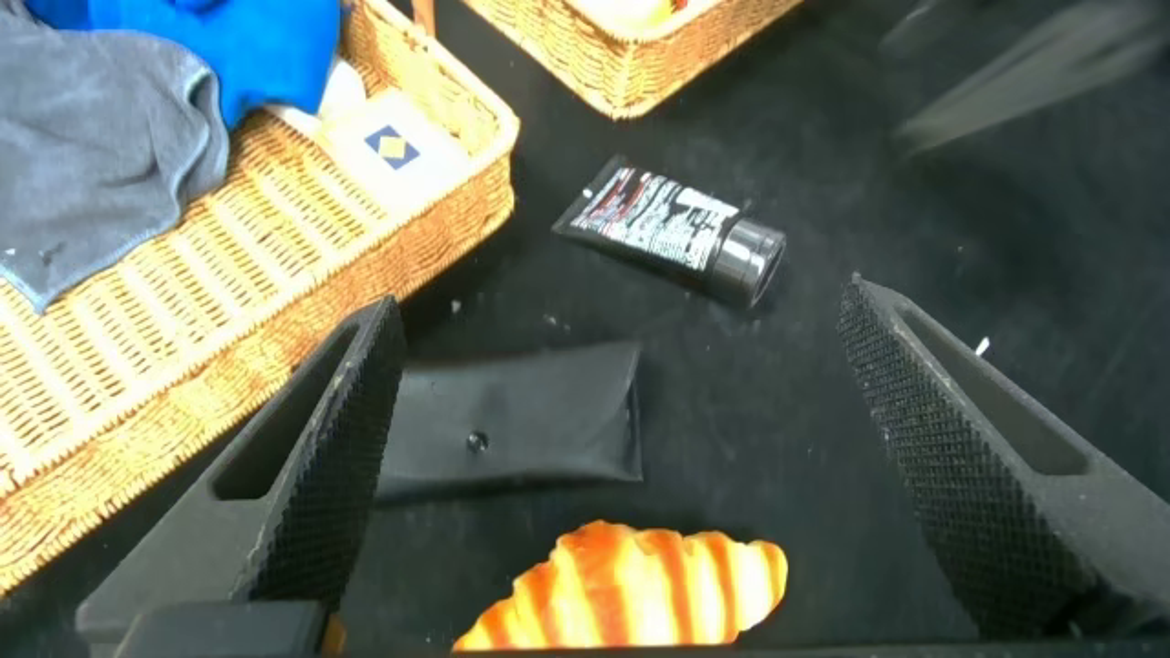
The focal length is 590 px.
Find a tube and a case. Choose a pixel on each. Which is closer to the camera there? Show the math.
Tube: at (673, 229), depth ≈ 34.0 cm
Case: at (512, 424), depth ≈ 28.2 cm
Depths: 28.2 < 34.0
Answer: case
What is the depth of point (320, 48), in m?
0.337
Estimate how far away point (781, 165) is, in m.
0.414
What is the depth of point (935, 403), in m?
0.089
